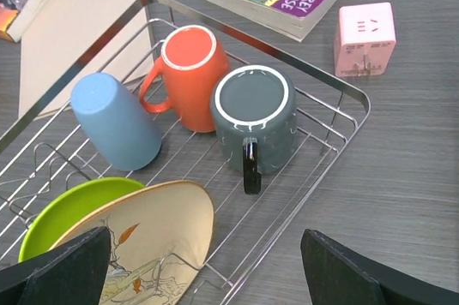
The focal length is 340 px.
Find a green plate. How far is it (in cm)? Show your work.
Location: (82, 200)
Endpoints: (22, 244), (122, 178)
Span in pixels = sqrt((122 - 22)**2 + (244 - 178)**2) = 120 px
Actual span ~ 10.0 cm
Distance = focal length * actual span / span in pixels = 340 * 10.0 / 120 = 28.3 cm
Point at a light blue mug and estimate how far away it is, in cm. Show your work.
Location: (122, 131)
Endpoints: (81, 78), (147, 164)
Span in pixels = sqrt((147 - 81)**2 + (164 - 78)**2) = 108 px
Actual span ~ 11.9 cm
Distance = focal length * actual span / span in pixels = 340 * 11.9 / 108 = 37.5 cm
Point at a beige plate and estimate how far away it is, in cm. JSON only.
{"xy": [160, 219], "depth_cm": 28.1}
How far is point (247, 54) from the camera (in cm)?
47.8
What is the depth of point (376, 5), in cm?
39.3
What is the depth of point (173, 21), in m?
0.513
